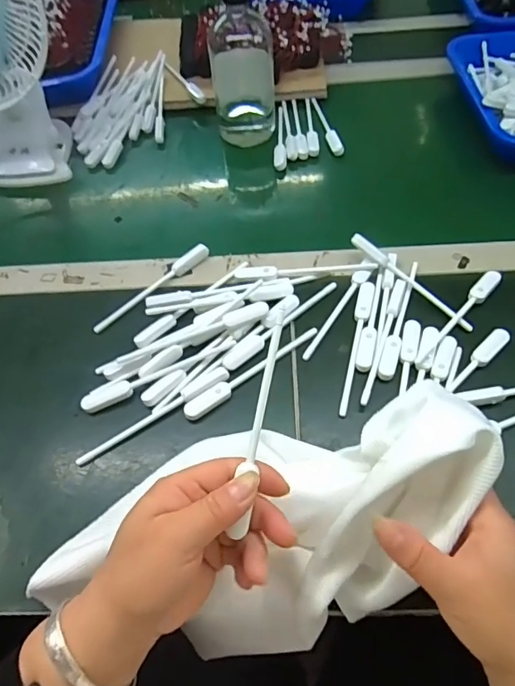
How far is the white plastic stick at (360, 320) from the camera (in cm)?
42.8
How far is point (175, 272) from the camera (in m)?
0.476
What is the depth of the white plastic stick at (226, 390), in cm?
41.8
